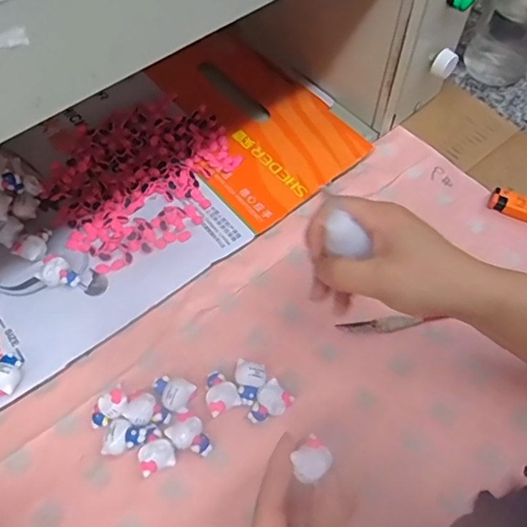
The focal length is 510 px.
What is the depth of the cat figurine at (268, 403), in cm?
39.7
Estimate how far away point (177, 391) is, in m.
0.390
